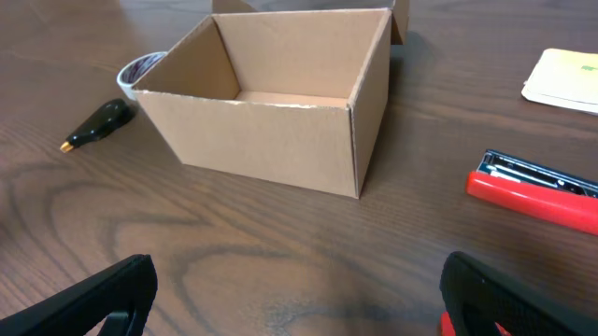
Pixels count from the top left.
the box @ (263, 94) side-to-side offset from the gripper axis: 1.7 inches left
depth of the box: 14.9 inches
